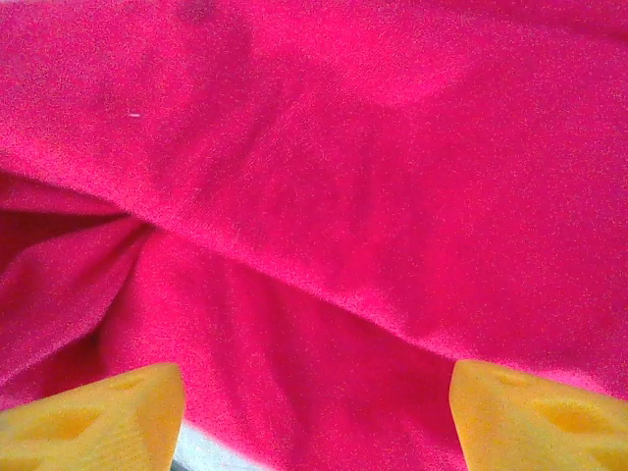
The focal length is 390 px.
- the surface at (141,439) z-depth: 3 in
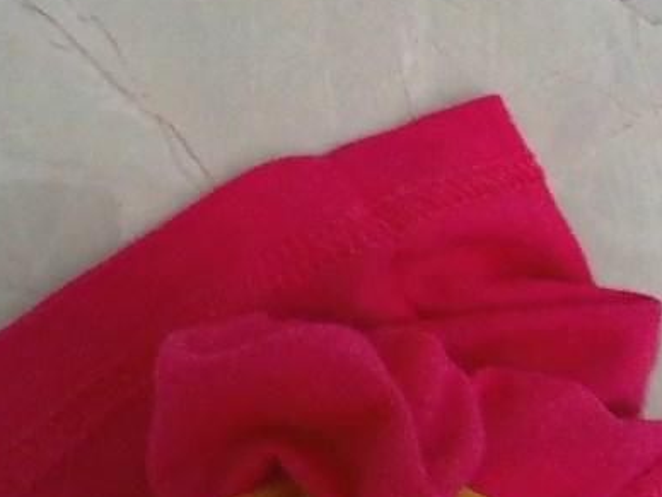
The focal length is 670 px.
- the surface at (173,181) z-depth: 4 in
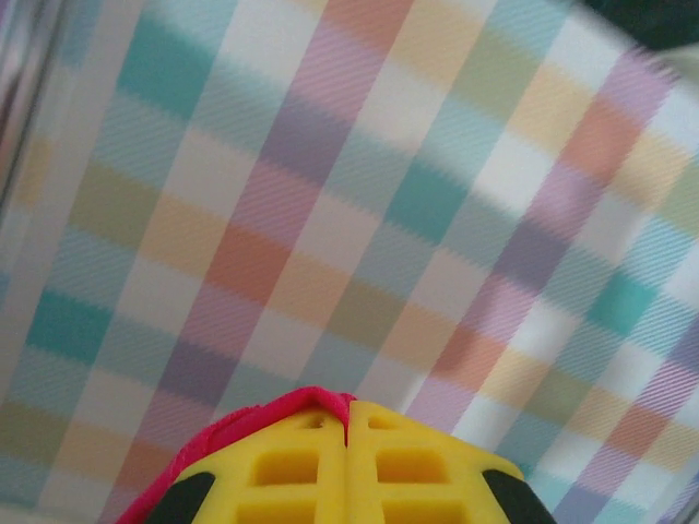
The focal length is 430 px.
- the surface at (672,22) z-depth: 91 in
